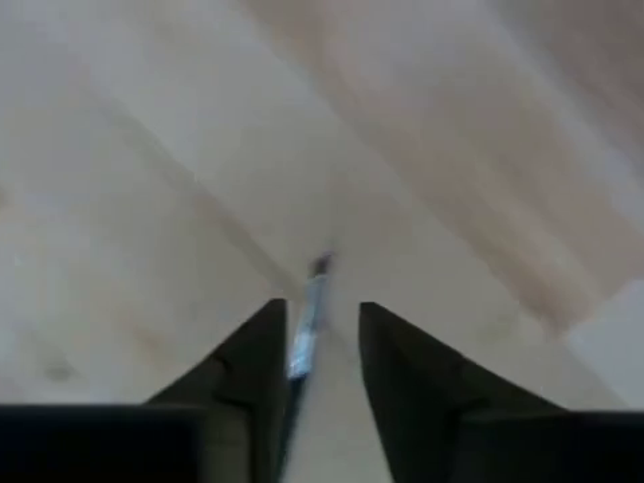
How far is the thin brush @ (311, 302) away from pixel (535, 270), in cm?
6.5 cm

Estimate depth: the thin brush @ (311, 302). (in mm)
133 mm

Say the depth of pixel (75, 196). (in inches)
5.0 in

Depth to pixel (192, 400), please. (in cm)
5.7 cm

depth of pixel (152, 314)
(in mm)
135 mm

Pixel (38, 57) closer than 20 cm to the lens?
Yes

